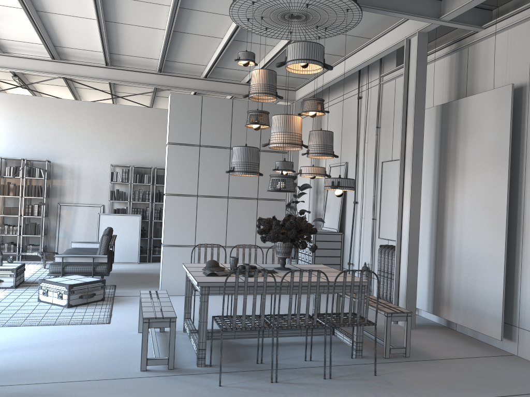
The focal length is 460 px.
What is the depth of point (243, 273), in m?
4.88
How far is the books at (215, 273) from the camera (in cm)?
468.0
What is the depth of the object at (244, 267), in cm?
520.7
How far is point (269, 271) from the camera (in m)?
5.08
